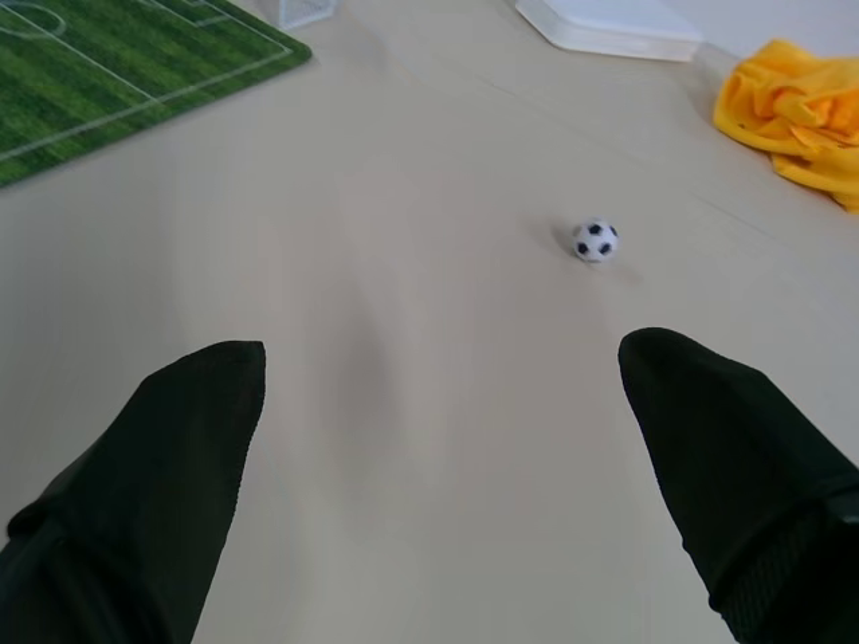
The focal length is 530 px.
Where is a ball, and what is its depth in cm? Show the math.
Pixel: (593, 240)
Opposite edges: (569, 241), (618, 241)
Size in pixels = 618 - 569 = 49 px
Real size ~ 2.4 cm
Depth = focal length * real size / size in pixels = 530 * 2.4 / 49 = 26.0 cm
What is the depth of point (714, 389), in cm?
7.3
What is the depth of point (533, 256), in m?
0.274
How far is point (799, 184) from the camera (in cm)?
45.5
